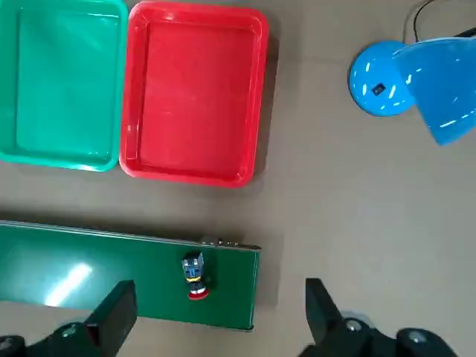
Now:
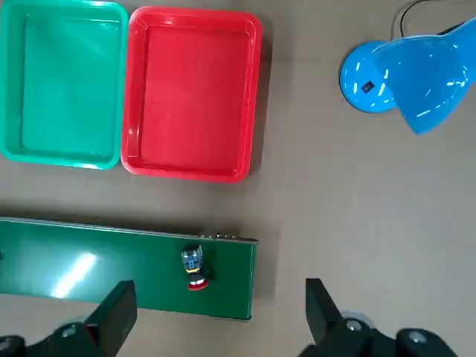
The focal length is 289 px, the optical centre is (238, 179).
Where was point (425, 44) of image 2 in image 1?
[451, 48]
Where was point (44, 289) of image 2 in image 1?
[39, 297]
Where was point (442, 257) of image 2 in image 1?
[452, 267]
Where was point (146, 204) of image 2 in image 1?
[145, 208]
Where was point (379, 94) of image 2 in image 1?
[390, 97]
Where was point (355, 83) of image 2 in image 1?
[365, 85]
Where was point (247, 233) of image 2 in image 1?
[250, 240]
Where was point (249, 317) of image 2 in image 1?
[251, 326]
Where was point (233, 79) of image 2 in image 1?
[238, 79]
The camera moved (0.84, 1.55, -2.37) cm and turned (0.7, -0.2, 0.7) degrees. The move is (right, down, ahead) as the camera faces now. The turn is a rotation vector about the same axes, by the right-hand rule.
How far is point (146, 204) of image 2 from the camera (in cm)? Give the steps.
In image 1: (145, 208)
Lens distortion: small
With the camera's turn undone = (145, 208) rotated by (-0.7, 0.2, -0.7) degrees = (146, 213)
Disparity in y = 213 − 204 = 9 px, too small to triangulate
Estimated depth ≈ 62.1 cm
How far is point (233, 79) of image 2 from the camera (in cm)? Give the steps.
In image 1: (238, 79)
Lens distortion: small
With the camera's turn undone = (238, 79) rotated by (-0.7, 0.2, -0.7) degrees = (238, 83)
Disparity in x = 238 − 233 = 5 px, too small to triangulate
Estimated depth ≈ 58.9 cm
